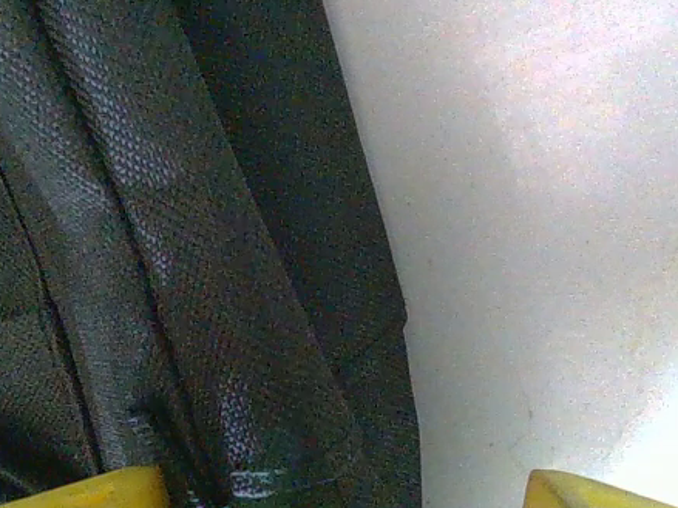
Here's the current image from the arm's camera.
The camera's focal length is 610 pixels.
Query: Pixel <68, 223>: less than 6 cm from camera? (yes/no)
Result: No
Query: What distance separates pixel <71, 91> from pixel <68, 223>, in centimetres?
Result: About 1.9 cm, straight-line.
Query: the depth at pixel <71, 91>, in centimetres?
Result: It's roughly 7.7 cm from the lens.
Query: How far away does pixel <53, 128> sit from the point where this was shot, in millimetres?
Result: 79 mm from the camera.
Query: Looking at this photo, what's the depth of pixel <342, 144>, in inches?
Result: Roughly 4.9 in.
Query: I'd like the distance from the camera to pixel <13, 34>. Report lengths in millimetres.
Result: About 77 mm from the camera.
